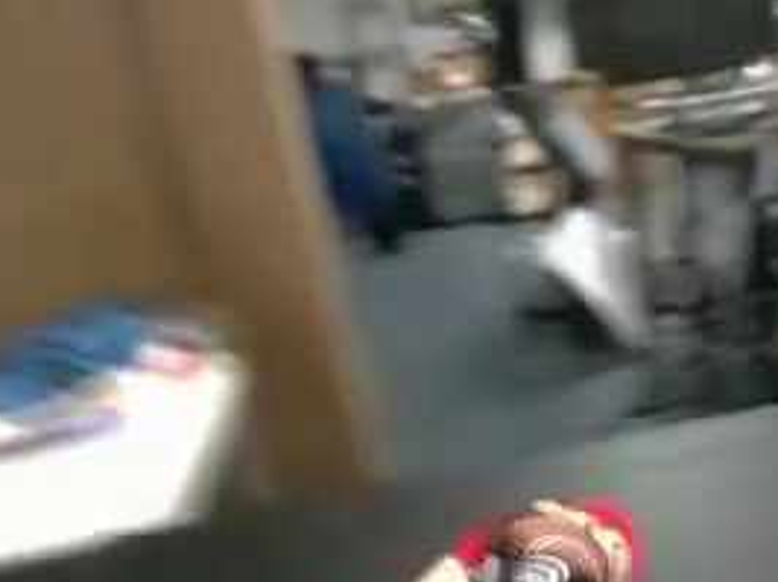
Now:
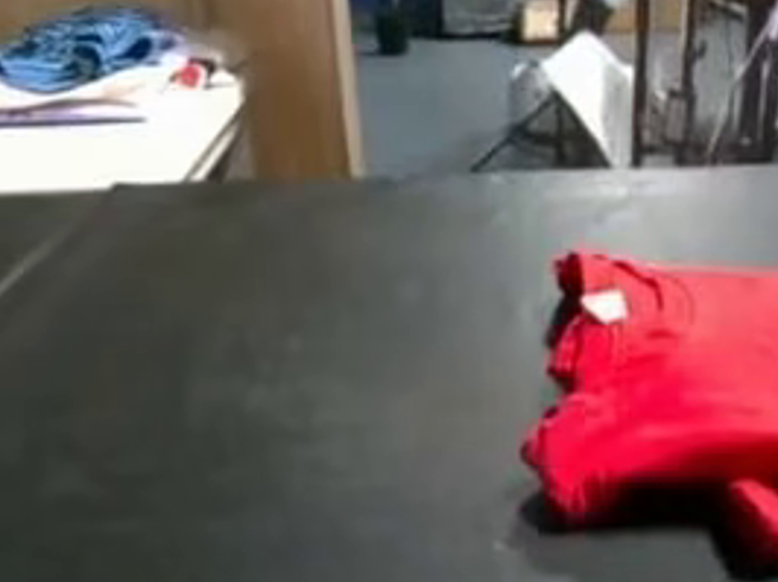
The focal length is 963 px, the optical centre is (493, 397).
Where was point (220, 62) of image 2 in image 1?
[212, 341]
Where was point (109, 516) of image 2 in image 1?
out of view
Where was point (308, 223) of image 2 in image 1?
[320, 571]
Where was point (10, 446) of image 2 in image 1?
out of view
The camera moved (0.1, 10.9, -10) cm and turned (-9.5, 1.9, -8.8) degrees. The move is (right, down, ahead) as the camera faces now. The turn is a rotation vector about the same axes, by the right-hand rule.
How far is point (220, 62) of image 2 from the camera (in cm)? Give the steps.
Match in image 1: (212, 341)
Lens distortion: small
Without the rotation = (212, 341) rotated by (9.5, -1.9, 8.8) degrees = (194, 130)
Shift in y = 130 - 62 = 68 px
Pixels from centre = 130 - 397 = -267 px
Depth = (focal length * move down - pixels from centre * move ahead) / shift = (963 * 10.9 - (-267) * (-10)) / 68 = (10496.7 - 2670) / 68 = 7826.7 / 68 = 115.1 cm
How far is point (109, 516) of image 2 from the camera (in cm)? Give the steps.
Match in image 1: out of view, so can't triangulate
Depth ≈ 36.2 cm
